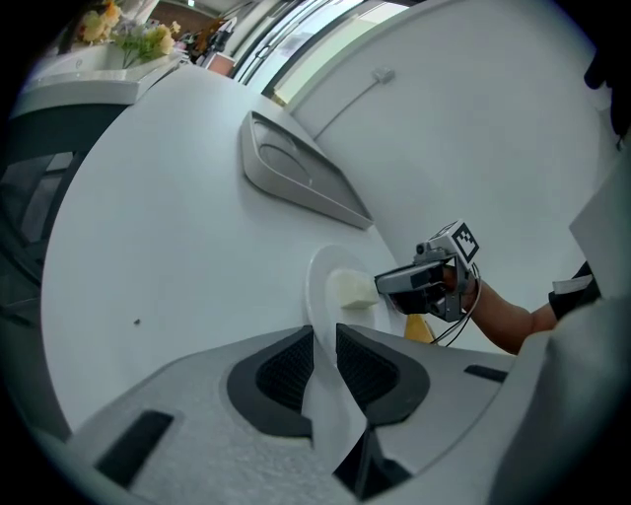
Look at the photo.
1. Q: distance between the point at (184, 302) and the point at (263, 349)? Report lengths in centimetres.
5.3 centimetres
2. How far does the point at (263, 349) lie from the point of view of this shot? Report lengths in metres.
0.068 metres
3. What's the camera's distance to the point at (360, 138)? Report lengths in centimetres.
57.9 centimetres
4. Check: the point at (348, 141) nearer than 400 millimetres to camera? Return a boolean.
false
